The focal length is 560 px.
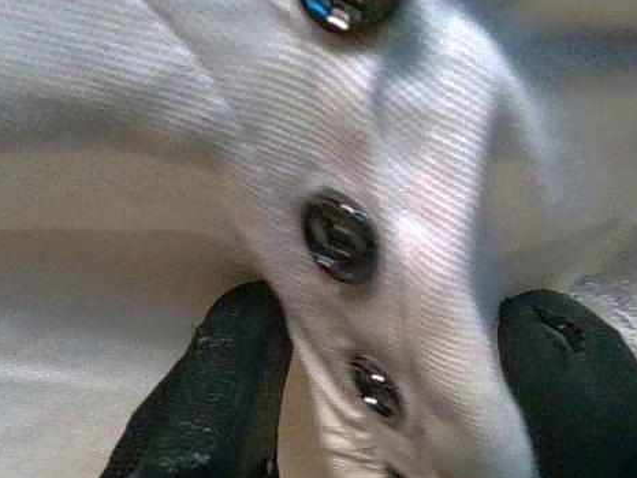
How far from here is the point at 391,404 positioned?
0.079m

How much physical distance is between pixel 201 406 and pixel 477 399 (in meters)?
0.033

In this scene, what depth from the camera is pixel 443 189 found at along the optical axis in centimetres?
6.5

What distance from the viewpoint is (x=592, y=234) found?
0.283 feet

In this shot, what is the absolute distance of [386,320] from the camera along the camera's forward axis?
7.2cm

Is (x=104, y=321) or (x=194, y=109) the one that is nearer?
(x=194, y=109)

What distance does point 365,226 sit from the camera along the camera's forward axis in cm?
6.6

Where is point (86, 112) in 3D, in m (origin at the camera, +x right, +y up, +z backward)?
(-0.026, 0.014, -0.065)

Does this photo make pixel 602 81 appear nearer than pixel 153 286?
Yes

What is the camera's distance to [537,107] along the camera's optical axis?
7.0 cm

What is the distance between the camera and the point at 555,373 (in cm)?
6.5

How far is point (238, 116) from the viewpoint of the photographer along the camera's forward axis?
0.064 meters

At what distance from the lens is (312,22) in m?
0.062

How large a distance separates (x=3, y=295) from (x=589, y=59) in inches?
3.78

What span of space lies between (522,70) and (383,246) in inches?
1.07

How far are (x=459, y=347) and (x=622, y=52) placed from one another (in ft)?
0.138

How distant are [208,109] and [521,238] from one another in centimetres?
4.7

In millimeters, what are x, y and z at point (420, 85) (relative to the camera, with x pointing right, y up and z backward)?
(11, 17, -62)

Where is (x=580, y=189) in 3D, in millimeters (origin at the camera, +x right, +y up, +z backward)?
(38, 7, -80)

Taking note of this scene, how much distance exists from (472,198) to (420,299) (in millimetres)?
14

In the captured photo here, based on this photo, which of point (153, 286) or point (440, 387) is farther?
point (153, 286)
